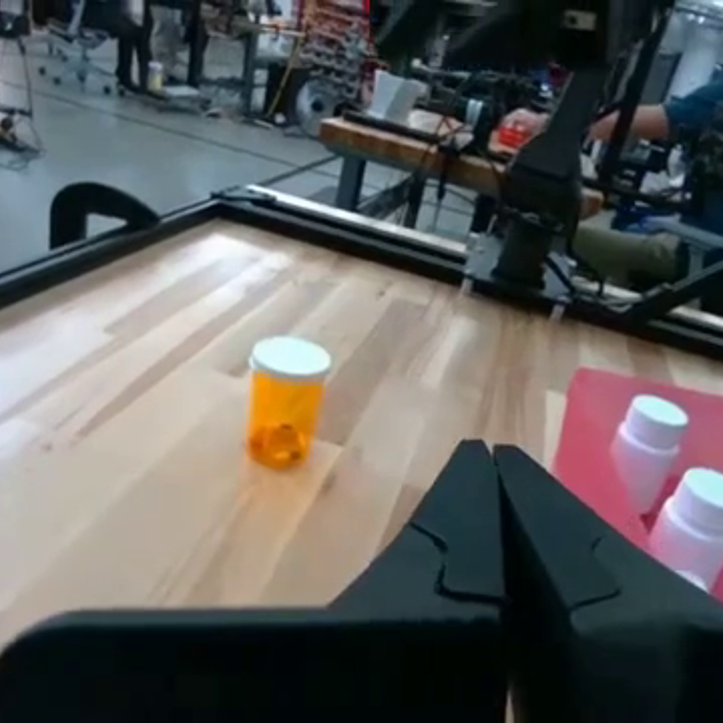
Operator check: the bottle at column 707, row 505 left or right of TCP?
right
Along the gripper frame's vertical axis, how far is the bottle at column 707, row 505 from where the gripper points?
down: 123 mm
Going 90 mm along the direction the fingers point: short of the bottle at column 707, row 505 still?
yes
